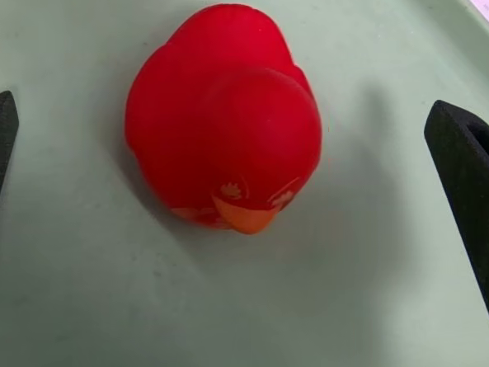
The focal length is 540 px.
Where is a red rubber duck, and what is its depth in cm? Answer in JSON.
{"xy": [223, 116], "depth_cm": 9.9}
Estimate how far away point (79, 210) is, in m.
0.126
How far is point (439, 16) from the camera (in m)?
0.161
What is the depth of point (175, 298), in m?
0.126
